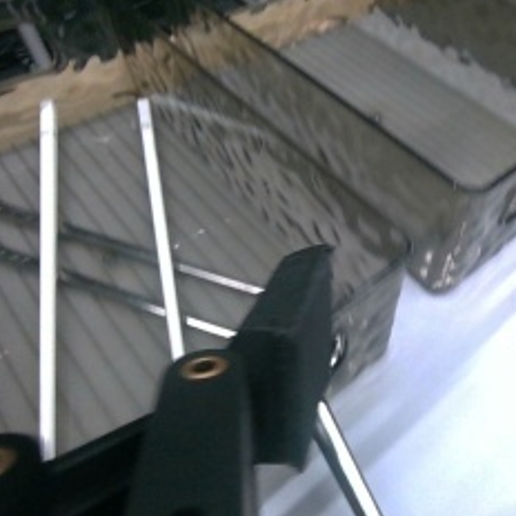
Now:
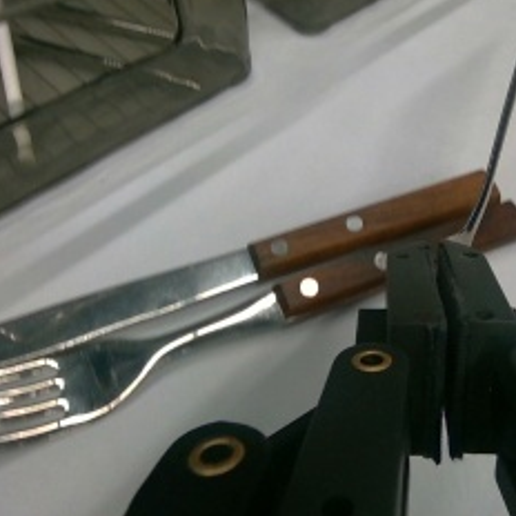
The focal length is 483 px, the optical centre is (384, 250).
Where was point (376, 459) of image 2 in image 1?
on the gripper
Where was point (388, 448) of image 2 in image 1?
on the gripper
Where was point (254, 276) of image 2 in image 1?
out of view
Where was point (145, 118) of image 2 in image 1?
hidden
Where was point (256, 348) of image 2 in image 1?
out of view
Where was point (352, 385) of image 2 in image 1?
on the gripper
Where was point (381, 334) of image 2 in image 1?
on the gripper
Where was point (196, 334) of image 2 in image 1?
out of view
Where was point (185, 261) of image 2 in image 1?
out of view
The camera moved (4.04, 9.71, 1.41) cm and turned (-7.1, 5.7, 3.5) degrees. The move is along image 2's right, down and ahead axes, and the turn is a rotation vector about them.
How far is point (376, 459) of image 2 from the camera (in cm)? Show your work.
Same point in image 1: it moves with the camera, so can't triangulate
Depth by eye ≈ 5.3 cm
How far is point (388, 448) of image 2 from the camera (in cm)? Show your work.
Same point in image 1: it moves with the camera, so can't triangulate
Depth by eye ≈ 5.5 cm
